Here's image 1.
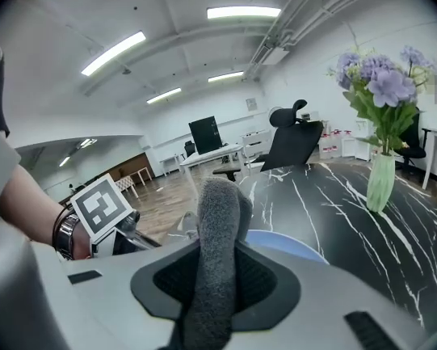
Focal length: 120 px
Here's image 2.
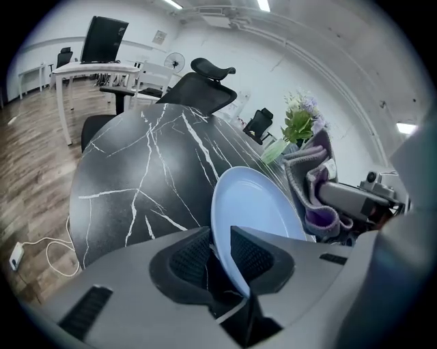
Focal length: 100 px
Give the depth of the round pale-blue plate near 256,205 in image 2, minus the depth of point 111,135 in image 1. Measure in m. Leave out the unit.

-2.92

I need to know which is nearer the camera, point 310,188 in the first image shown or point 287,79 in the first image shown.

point 310,188 in the first image shown

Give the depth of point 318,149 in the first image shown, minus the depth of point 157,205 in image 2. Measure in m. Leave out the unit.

2.48

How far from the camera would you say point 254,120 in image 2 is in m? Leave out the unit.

2.23

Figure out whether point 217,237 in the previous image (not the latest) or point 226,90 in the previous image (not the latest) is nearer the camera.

point 217,237 in the previous image (not the latest)

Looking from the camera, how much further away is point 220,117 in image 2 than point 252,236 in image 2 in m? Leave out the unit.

2.61

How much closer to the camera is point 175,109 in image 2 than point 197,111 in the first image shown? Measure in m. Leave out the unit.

4.43

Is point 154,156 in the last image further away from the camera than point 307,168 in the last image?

yes

